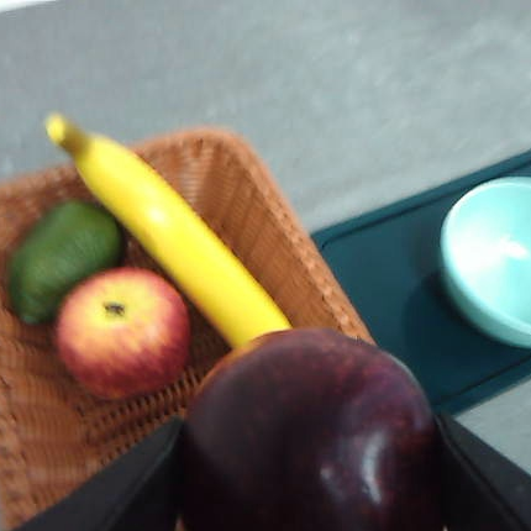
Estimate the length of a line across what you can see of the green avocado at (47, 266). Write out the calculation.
Physical span ≈ 7.5 cm
Edge pixels: (10, 299), (109, 214)
Span in the image = √((109 − 10)² + (299 − 214)²) = 130 px
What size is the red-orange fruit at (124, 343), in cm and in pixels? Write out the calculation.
Physical span ≈ 6.9 cm
Edge pixels: (107, 271), (137, 394)
Span in the image = √((137 − 107)² + (394 − 271)²) = 127 px
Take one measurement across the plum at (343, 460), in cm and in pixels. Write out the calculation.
Physical span ≈ 4.9 cm
Edge pixels: (182, 460), (439, 460)
Span in the image = 439 − 182 = 257 px
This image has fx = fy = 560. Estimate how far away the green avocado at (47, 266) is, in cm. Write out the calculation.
Depth = focal length × physical span / span in the image = 560 × 7.5 / 130 = 32.3 cm
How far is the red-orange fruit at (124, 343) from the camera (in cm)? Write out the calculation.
Depth = focal length × physical span / span in the image = 560 × 6.9 / 127 = 30.4 cm
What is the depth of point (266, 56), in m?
0.52
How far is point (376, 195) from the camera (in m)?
0.45
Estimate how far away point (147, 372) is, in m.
0.30
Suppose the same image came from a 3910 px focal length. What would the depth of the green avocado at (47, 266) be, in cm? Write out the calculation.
Depth = focal length × physical span / span in the image = 3910 × 7.5 / 130 = 225.6 cm
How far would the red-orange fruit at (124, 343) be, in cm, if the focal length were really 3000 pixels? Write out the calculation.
Depth = focal length × physical span / span in the image = 3000 × 6.9 / 127 = 163.0 cm
